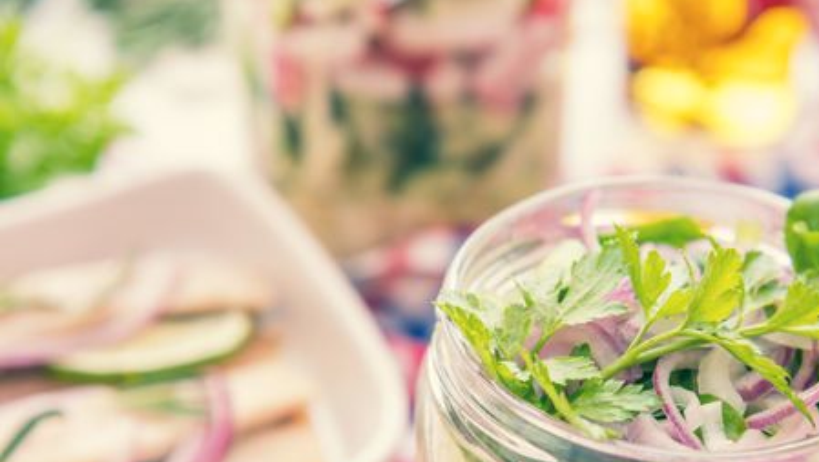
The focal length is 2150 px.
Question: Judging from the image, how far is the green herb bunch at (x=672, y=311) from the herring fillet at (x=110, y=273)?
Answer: 255 mm

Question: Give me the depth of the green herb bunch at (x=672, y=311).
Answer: 400 mm

